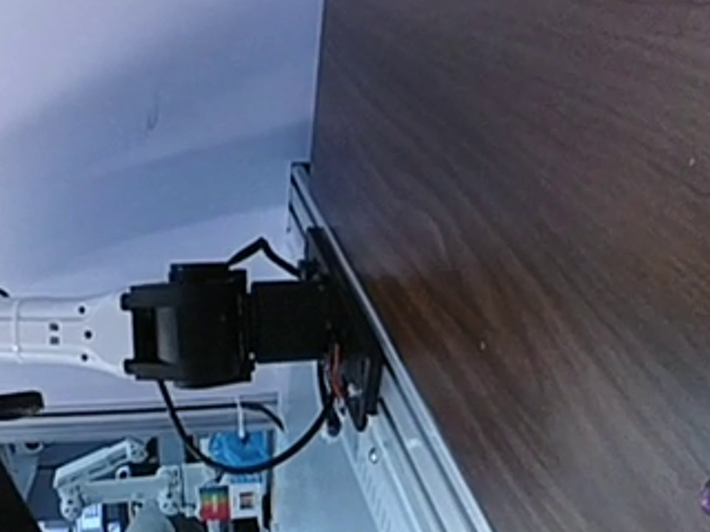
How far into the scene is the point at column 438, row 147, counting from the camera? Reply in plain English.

Approximately 0.384 m.

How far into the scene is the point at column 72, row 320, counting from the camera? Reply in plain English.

Approximately 0.514 m.

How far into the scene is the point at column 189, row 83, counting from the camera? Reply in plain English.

Approximately 0.662 m.

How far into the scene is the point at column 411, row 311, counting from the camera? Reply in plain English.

Approximately 0.430 m.

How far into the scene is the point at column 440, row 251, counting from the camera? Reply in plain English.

Approximately 0.384 m.

